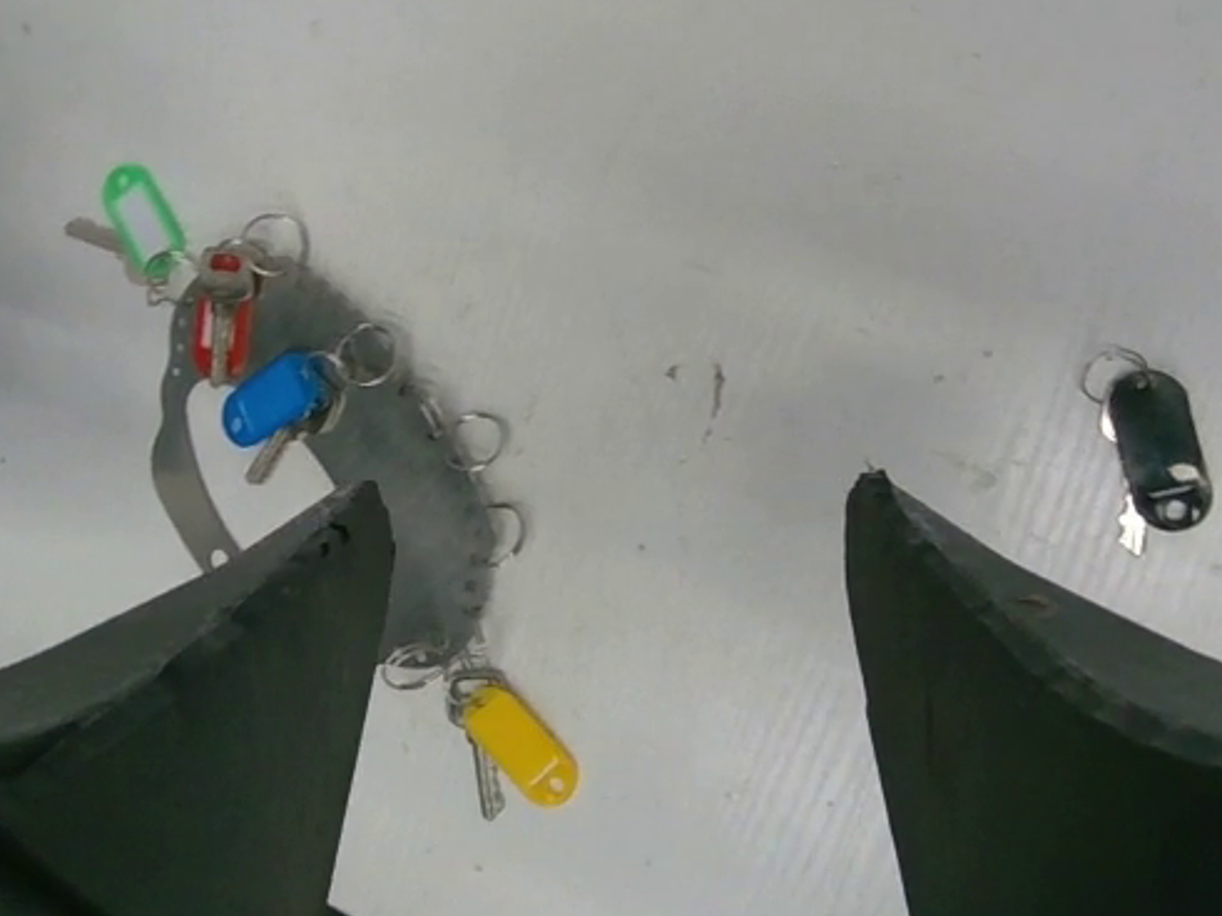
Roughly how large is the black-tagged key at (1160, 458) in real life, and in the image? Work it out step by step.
True size ≈ 4.8 cm
Edge pixels: (1138, 369), (1179, 528)
Size in pixels = √((1179 − 1138)² + (528 − 369)²) = 164 px
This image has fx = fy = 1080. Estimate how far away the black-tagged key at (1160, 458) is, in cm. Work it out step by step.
Depth = focal length × true size / size in pixels = 1080 × 4.8 / 164 = 31.6 cm
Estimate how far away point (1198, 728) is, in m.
0.067
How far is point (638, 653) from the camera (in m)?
0.364
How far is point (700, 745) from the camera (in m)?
0.358
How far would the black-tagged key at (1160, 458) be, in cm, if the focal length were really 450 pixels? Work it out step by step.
Depth = focal length × true size / size in pixels = 450 × 4.8 / 164 = 13.2 cm
